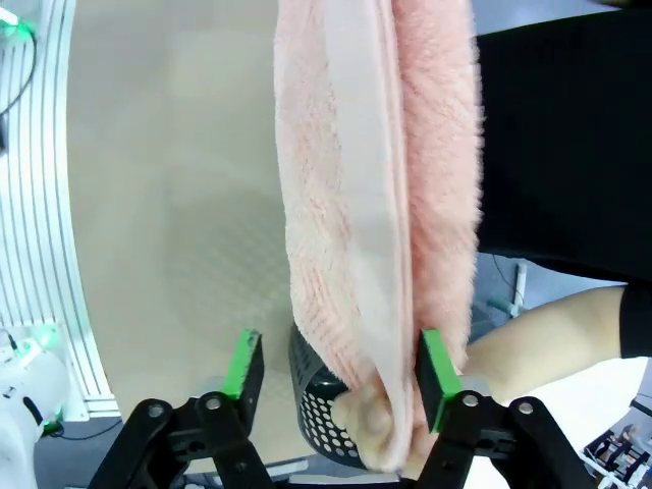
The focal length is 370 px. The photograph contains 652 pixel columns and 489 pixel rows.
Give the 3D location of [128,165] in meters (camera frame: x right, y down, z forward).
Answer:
(-0.301, -0.129, 0.492)

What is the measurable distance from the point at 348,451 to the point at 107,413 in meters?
0.575

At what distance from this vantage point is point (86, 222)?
0.486 m

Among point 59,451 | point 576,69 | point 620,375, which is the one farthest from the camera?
point 59,451

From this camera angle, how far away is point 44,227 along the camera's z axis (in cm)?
58.0

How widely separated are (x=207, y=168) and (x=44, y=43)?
497 millimetres

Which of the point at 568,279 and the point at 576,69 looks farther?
the point at 568,279

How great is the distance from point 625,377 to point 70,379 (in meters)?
1.802

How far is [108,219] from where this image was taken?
1.633 feet

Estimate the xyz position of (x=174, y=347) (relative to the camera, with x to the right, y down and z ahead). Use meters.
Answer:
(-0.256, 0.162, 0.566)

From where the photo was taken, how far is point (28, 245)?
22.60 inches

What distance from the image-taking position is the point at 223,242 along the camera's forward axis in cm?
55.9

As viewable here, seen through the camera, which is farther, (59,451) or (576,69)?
(59,451)

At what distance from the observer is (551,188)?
0.410 meters

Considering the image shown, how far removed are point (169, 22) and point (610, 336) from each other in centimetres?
75.5

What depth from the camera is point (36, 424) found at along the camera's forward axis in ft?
1.495

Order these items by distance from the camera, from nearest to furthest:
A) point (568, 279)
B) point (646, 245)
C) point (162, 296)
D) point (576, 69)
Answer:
point (646, 245) → point (576, 69) → point (162, 296) → point (568, 279)

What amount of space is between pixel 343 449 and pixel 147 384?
0.353m

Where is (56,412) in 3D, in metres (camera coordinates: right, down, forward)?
(-0.583, 0.346, 0.583)

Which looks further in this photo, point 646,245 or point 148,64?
point 148,64

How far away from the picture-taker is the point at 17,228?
56.0 cm

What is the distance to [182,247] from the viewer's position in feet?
1.777

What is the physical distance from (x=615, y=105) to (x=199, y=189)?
571 mm
